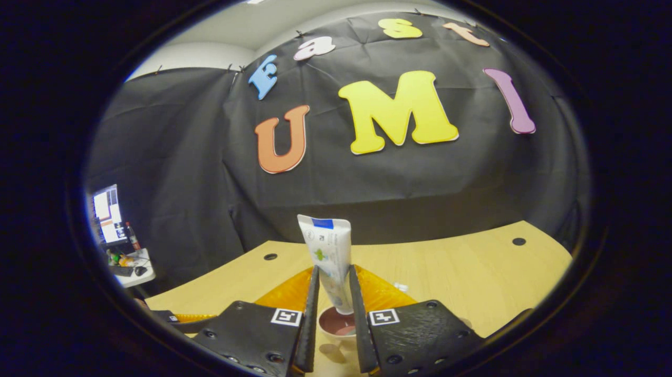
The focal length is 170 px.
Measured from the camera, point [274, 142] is 0.715 metres away.
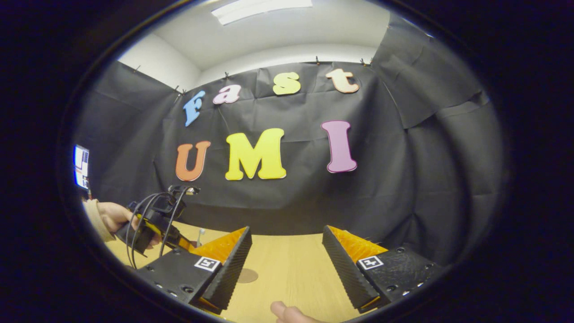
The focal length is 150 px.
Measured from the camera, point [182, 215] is 0.714 metres away.
